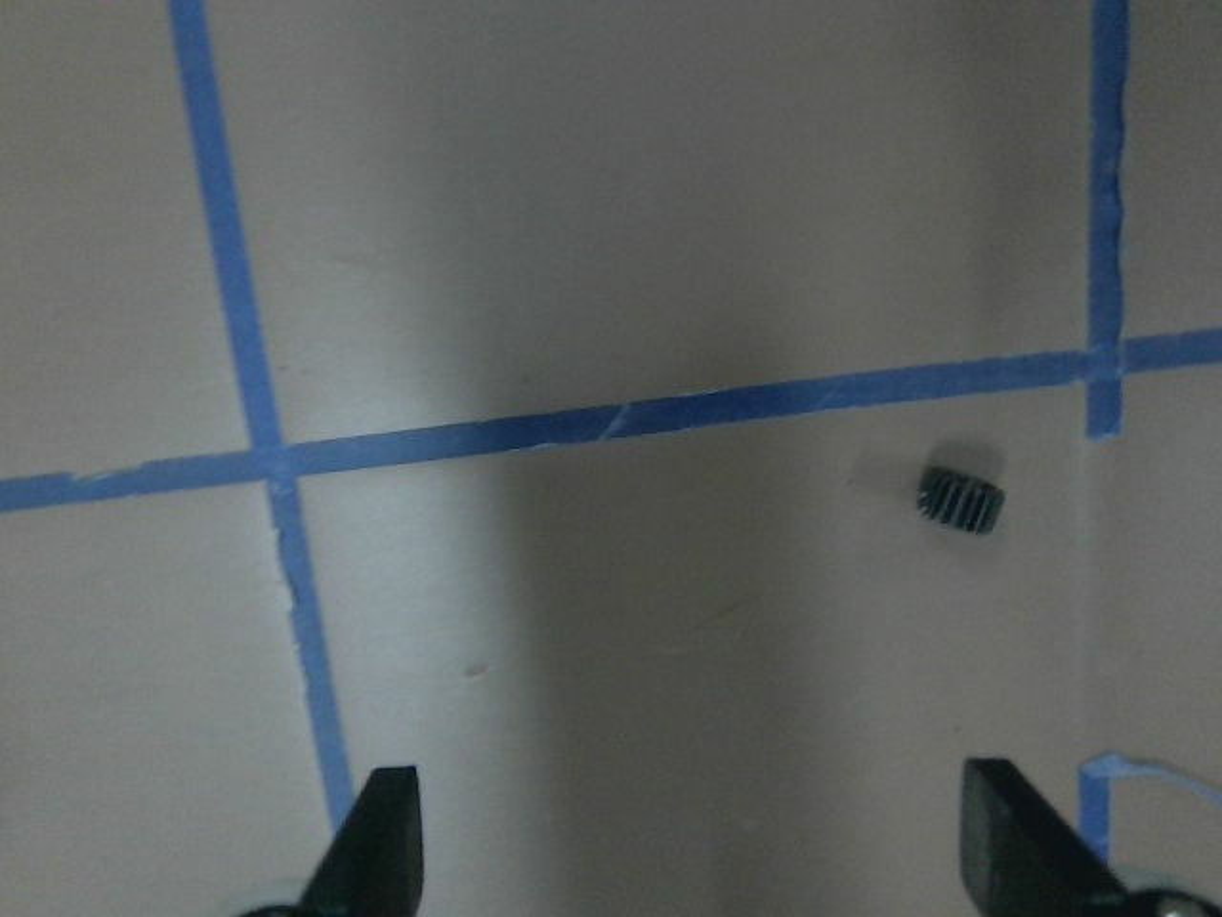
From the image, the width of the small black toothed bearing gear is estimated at 2.4 centimeters.
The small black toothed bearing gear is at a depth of 25.4 centimeters.
